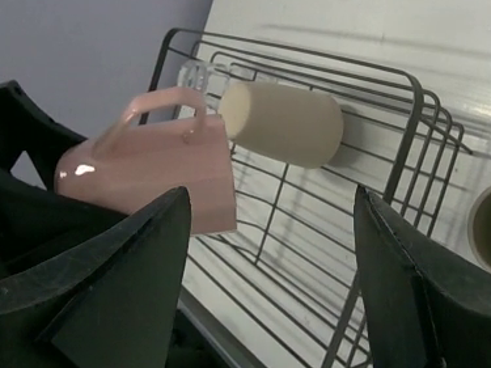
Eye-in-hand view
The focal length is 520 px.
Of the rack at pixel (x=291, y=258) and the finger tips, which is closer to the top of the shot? The finger tips
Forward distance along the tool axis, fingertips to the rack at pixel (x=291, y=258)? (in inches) Around 6.9in
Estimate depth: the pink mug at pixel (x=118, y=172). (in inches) Around 12.4in
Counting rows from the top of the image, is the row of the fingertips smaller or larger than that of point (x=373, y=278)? Smaller
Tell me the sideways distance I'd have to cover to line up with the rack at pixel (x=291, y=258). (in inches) Right by 0.3in
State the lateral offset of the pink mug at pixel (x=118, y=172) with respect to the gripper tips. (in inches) Left by 3.9in
